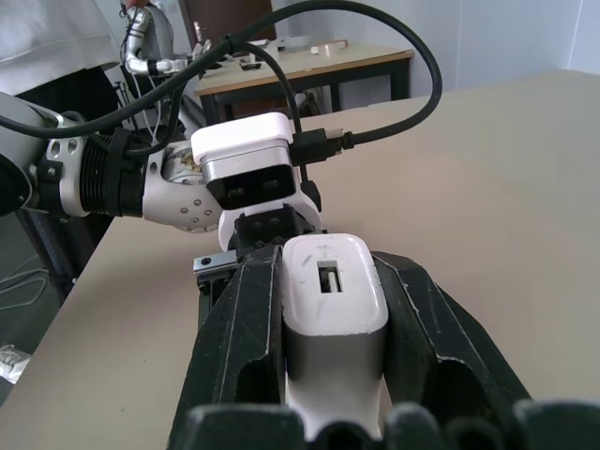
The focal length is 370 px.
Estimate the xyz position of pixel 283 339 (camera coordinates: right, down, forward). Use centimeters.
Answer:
(-0.2, 2.4, 7.6)

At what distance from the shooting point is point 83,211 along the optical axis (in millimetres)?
263

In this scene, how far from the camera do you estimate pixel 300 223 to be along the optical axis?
226 mm

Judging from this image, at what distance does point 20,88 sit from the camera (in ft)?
2.57

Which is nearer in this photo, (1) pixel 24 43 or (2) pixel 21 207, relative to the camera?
(2) pixel 21 207

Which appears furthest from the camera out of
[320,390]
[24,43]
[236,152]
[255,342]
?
[24,43]

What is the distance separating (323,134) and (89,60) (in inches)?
35.41

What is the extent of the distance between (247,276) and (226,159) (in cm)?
11.0

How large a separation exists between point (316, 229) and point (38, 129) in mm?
171

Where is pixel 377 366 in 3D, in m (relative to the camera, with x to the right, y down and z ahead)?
(0.017, 0.030, 0.078)

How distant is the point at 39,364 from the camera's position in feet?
0.81

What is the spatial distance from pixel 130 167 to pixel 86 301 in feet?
0.41

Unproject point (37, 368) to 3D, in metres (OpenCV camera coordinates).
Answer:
(-0.171, 0.096, 0.243)

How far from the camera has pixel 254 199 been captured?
0.685 feet

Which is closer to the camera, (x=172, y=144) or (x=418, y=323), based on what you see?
(x=418, y=323)

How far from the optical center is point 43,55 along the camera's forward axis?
79.5 cm

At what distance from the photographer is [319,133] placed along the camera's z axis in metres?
0.20

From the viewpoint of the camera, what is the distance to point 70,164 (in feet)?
0.80

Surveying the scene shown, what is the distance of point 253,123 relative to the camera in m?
0.18

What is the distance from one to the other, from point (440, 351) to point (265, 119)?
0.14 meters

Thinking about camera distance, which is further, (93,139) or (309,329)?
(93,139)

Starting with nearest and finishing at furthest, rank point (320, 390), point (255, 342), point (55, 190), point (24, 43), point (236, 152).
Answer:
point (255, 342) < point (320, 390) < point (236, 152) < point (55, 190) < point (24, 43)
